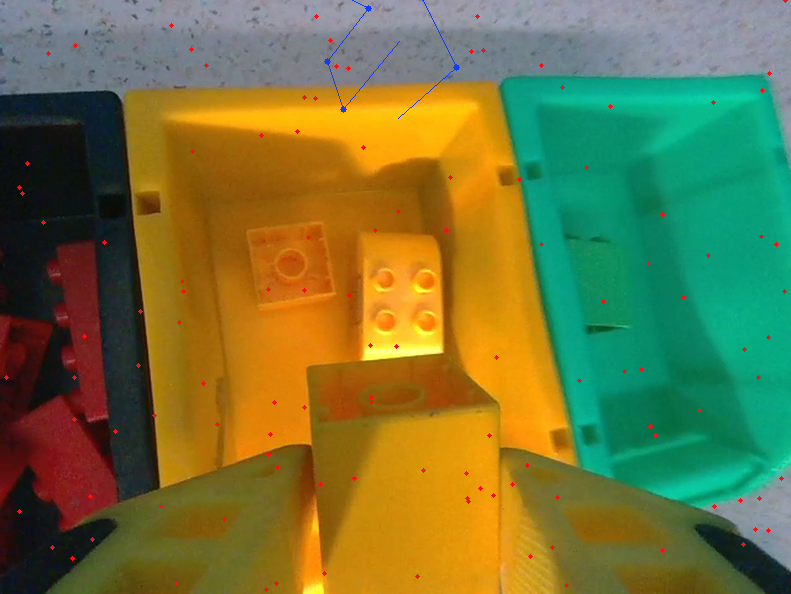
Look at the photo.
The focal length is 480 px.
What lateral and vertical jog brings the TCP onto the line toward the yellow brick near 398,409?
0.1 cm to the left; 1.8 cm up
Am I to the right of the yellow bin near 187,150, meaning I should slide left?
yes
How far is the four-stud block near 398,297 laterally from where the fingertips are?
0.2 cm to the left
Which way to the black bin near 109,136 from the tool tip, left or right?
left
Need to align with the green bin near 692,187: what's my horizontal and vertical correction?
13.6 cm to the right; 1.6 cm up
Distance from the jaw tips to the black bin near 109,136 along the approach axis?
7.3 cm
